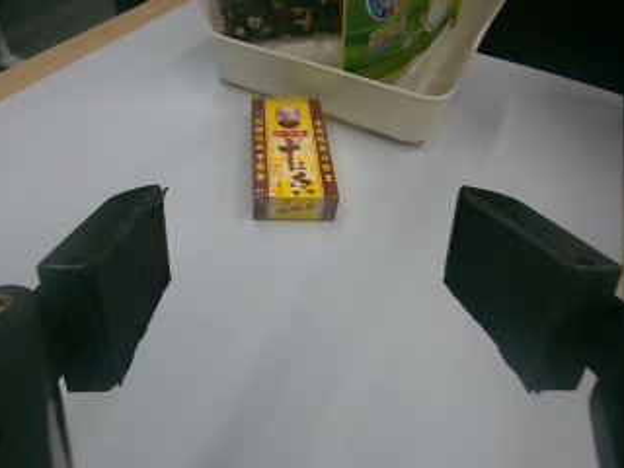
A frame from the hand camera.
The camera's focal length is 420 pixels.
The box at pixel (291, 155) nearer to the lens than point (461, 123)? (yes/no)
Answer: yes
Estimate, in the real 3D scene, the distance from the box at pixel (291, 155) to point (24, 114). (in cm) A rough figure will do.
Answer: roughly 24 cm
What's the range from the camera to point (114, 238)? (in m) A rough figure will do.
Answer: roughly 0.08 m
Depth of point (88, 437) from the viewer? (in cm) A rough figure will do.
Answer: roughly 19 cm
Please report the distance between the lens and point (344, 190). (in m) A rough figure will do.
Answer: roughly 0.33 m
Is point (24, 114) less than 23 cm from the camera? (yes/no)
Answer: no
